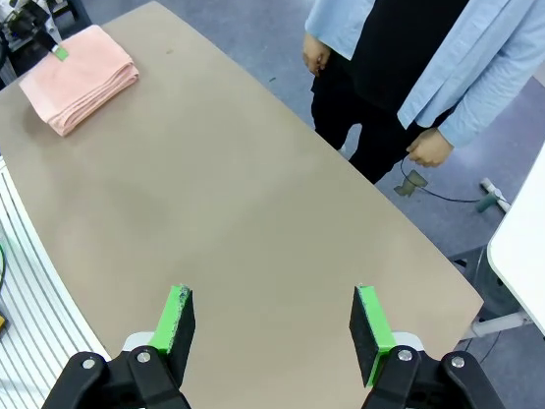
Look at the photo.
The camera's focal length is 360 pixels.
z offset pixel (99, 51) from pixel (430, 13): 19.4 centimeters
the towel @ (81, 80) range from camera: 69.0 centimeters
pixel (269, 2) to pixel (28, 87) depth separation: 162.3 centimeters
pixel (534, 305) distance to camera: 64.3 centimeters
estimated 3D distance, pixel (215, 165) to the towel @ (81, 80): 37.8 centimeters
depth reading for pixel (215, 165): 69.8 centimeters
